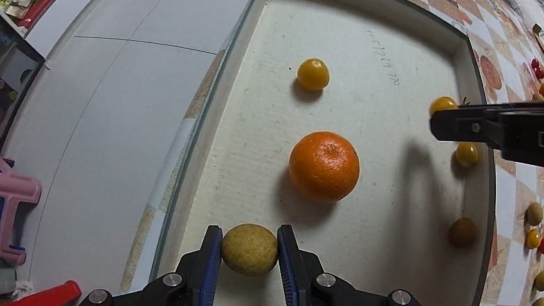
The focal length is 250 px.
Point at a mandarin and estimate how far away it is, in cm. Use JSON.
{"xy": [324, 162], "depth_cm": 11.8}
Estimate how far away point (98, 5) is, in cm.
99.8
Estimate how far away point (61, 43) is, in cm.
90.2
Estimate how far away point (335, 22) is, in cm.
18.3
